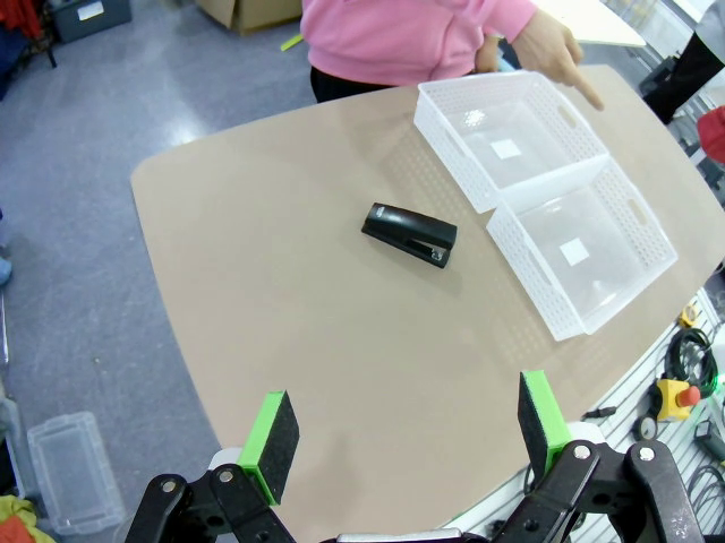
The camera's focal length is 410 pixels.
Q: Can you tell how far the black stapler located at column 410, row 234 is from the camera? Reply in plain English.
A: The range from the camera to the black stapler located at column 410, row 234 is 50.0 centimetres.
Q: Can you tell how far the point at column 363, row 131 is from the camera? Reply in plain English.
A: The range from the camera to the point at column 363, row 131 is 60.8 centimetres.
Q: Can you tell how far the point at column 387, row 300 is from the camera? Reply in plain English.
A: The range from the camera to the point at column 387, row 300 is 50.3 centimetres.
Q: Can you tell how far the point at column 113, row 439 is from the camera? Reply in plain English.
A: The range from the camera to the point at column 113, row 439 is 113.0 centimetres.
